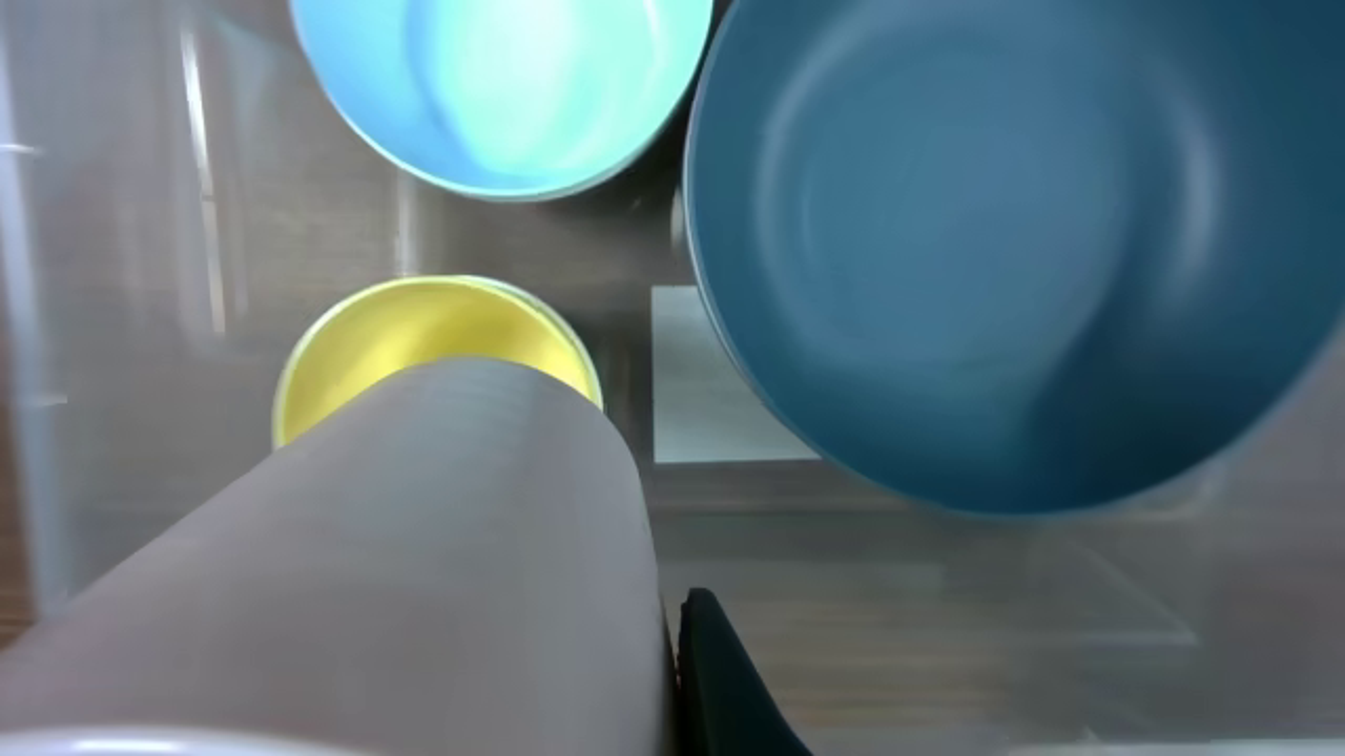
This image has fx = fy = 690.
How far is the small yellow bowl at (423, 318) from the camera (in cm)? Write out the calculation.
Actual span ~ 7.3 cm
Edge pixels: (285, 369), (572, 333)
Span in pixels = sqrt((572 - 285)**2 + (369 - 333)**2) = 289 px
Distance from the camera = focal length * actual span / span in pixels = 690 * 7.3 / 289 = 17.4 cm
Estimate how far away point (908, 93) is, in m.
0.245
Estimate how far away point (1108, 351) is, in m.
0.245
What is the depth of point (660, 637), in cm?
7.8
